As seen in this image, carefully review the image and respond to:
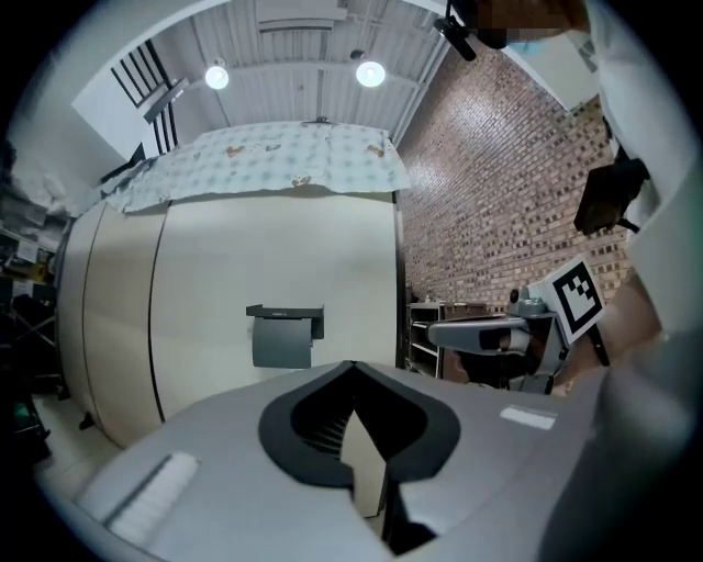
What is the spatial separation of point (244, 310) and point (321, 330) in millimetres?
199

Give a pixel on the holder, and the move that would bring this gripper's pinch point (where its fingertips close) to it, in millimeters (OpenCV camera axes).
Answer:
(285,317), offset (-147, 28, 220)

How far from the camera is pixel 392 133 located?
3161 mm

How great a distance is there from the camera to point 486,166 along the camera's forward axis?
4.275 feet

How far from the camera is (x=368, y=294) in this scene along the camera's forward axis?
418 millimetres

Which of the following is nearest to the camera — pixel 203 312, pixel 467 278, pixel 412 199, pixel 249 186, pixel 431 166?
pixel 203 312

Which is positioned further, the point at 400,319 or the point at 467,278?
the point at 467,278

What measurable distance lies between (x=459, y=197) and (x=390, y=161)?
1.93 meters

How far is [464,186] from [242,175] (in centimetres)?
231.7

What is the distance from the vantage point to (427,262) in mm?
2518

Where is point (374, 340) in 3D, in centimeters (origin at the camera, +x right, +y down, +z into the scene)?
(5.8, 15.7, 40.3)

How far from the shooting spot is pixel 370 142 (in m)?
0.49

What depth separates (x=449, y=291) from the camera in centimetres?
200.9

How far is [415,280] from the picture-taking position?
286.3 centimetres

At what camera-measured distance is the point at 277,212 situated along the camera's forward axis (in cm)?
41.1

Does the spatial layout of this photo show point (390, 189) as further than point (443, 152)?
No

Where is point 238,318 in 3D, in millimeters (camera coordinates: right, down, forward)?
(-279, 99, 360)

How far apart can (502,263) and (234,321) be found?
200.2cm
